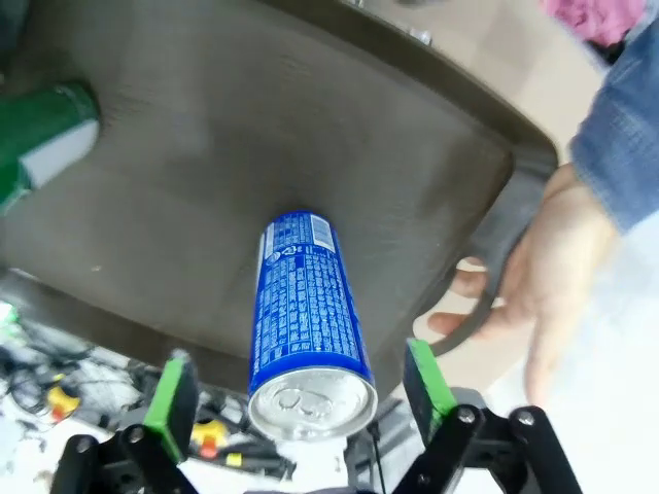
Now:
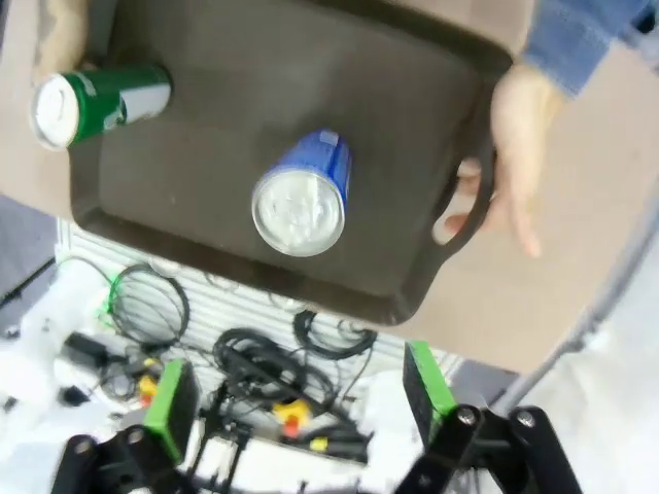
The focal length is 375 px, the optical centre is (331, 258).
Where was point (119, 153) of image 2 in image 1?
[27, 198]
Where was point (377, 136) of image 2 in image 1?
[373, 222]
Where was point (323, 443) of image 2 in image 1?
[238, 458]
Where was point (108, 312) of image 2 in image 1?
[16, 321]
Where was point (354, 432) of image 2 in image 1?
[271, 450]
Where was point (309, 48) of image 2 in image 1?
[308, 97]
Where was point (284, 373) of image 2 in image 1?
[201, 395]
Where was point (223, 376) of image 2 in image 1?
[136, 393]
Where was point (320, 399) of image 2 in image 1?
[237, 420]
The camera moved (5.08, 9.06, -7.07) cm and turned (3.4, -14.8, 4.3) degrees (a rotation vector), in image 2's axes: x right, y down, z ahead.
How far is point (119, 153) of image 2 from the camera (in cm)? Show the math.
Same point in image 1: (27, 198)
Lens distortion: too large to triangulate
Estimated depth ≈ 32.8 cm
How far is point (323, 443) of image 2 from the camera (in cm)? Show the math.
Same point in image 1: (238, 458)
Lens distortion: too large to triangulate
Estimated depth ≈ 97.7 cm
